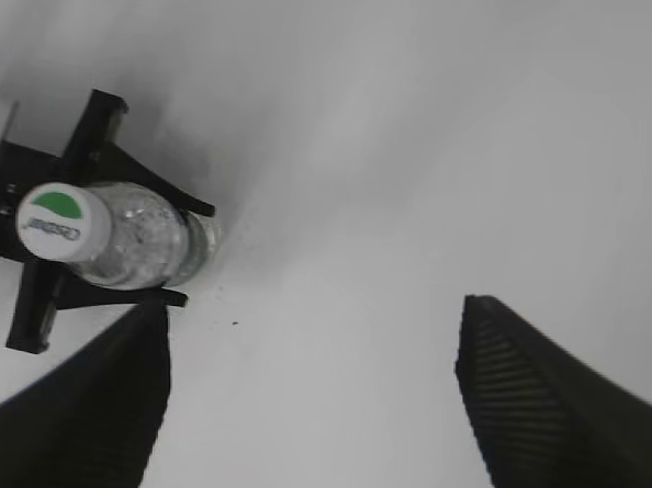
Q: For the next grasp on the bottle at [149, 239], shift left or shift right?
A: Left
Q: Is the bottle at [149, 239] still farther away than 9 inches along the line the tool tip is pointing? Answer yes or no.
A: No
